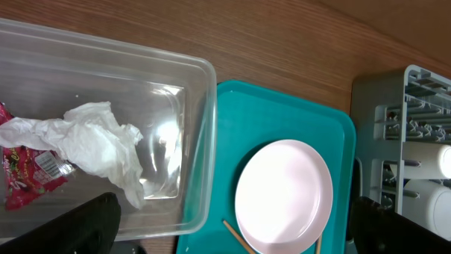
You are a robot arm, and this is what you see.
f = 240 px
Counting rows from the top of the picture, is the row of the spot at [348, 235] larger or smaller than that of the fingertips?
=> larger
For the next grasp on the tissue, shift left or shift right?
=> left
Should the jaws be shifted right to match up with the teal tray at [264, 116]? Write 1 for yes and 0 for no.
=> 1
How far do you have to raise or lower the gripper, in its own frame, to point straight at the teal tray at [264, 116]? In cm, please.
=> down: 10.0 cm
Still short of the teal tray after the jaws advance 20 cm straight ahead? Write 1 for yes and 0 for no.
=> 1
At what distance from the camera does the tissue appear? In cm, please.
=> approx. 25.7 cm
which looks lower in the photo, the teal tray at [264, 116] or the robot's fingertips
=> the robot's fingertips
